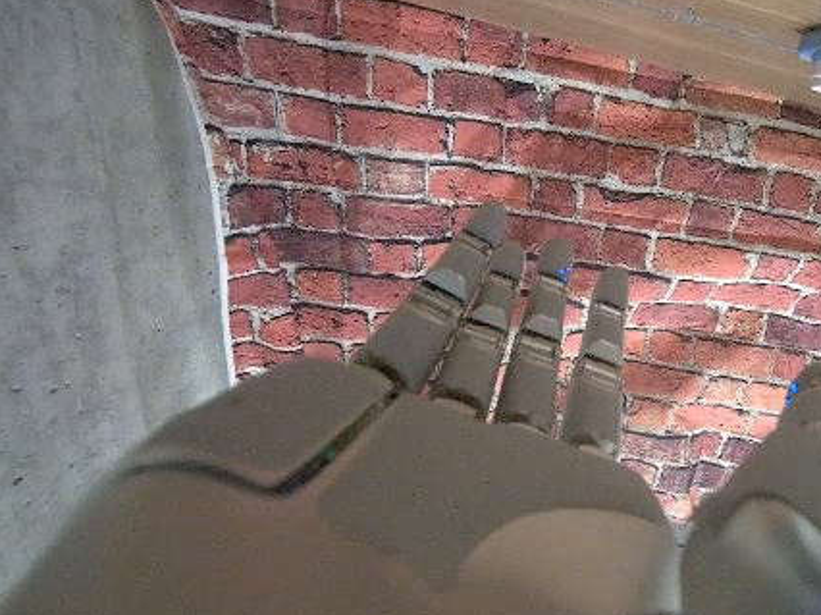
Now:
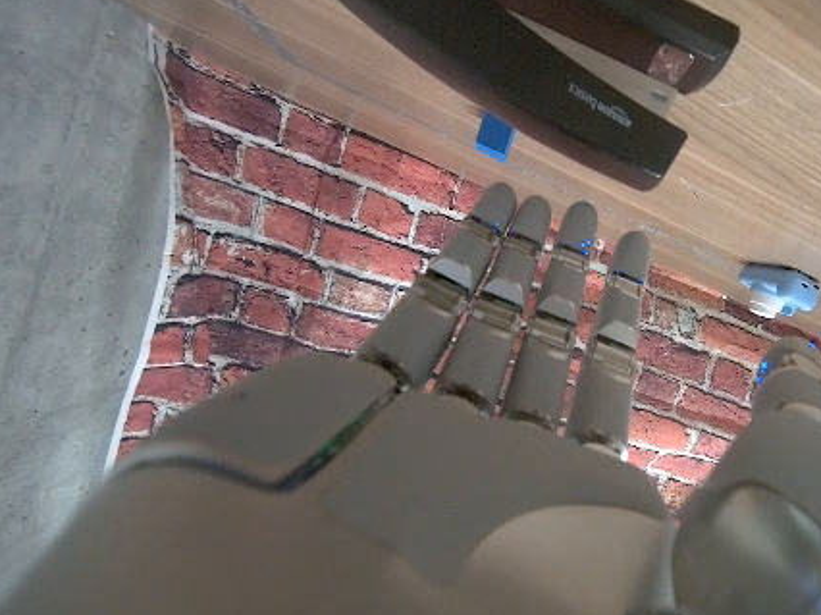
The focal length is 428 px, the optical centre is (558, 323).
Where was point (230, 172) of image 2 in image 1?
[239, 71]
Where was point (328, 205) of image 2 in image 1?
[341, 86]
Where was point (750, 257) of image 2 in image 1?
[810, 18]
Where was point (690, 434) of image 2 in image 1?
[750, 259]
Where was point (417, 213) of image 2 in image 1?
[430, 73]
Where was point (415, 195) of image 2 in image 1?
[423, 53]
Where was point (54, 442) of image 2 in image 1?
[183, 354]
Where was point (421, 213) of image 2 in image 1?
[434, 72]
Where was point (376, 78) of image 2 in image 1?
out of view
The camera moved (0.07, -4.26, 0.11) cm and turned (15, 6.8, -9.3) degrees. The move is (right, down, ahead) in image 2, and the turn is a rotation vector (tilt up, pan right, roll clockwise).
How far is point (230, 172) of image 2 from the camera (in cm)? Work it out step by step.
In image 1: (239, 71)
Lens distortion: small, but non-square pixels can throw off triangulation
Estimated depth ≈ 68.5 cm
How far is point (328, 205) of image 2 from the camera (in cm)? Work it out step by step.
In image 1: (341, 86)
Lens distortion: small, but non-square pixels can throw off triangulation
Estimated depth ≈ 72.1 cm
